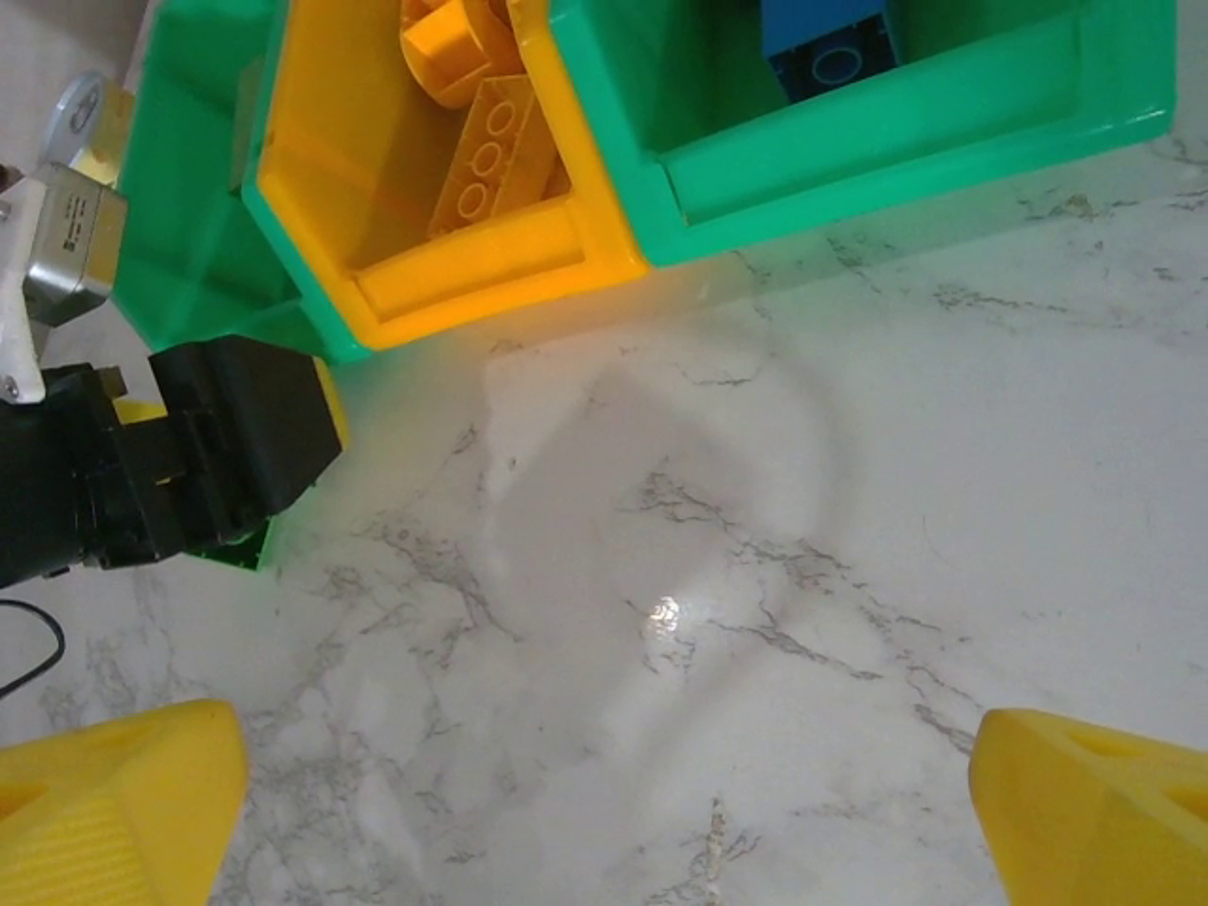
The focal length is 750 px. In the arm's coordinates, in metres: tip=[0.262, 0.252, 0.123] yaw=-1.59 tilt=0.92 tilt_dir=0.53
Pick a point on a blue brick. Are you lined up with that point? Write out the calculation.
Blue brick: pixel (833, 48)
Spot straight below the gripper: (864, 725)
Gap right in the picture: about 0.020 m, after correcting for the viewing angle (in raw pixels, the point is left of the landing spot)
Gap up in the picture: about 0.166 m
Picture right, in the arm's axes = (cos(yaw), sin(yaw)) = (cos(-1.59), sin(-1.59)) = (-0.019, -1.000)
Picture up, in the arm's axes = (-sin(yaw), cos(yaw)) = (1.000, -0.019)
Move = gap right * picture right + gap up * picture up = 0.020 * (-0.019, -1.000) + 0.166 * (1.000, -0.019) = (0.166, -0.023) m
Target = tip + move = (0.262, 0.252) + (0.166, -0.023) = (0.428, 0.229) m
Distance to move = sqrt(0.166^2 + (-0.023)^2) = 0.168 m
Lined up (within 0.02 m)? 0.168 >= 0.02, so no
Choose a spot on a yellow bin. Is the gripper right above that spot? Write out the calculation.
Yellow bin: pixel (472, 274)
Spot straight below the gripper: (864, 725)
Gap right in the picture: about -0.096 m
Gap up in the picture: about 0.133 m
Picture right, in the arm's axes = (cos(yaw), sin(yaw)) = (cos(-1.59), sin(-1.59)) = (-0.019, -1.000)
Picture up, in the arm's axes = (-sin(yaw), cos(yaw)) = (1.000, -0.019)
Move = gap right * picture right + gap up * picture up = -0.096 * (-0.019, -1.000) + 0.133 * (1.000, -0.019) = (0.135, 0.093) m
Target = tip + move = (0.262, 0.252) + (0.135, 0.093) = (0.397, 0.345) m
Distance to move = sqrt(0.135^2 + 0.093^2) = 0.164 m
Lined up (within 0.02 m)? 0.164 >= 0.02, so no
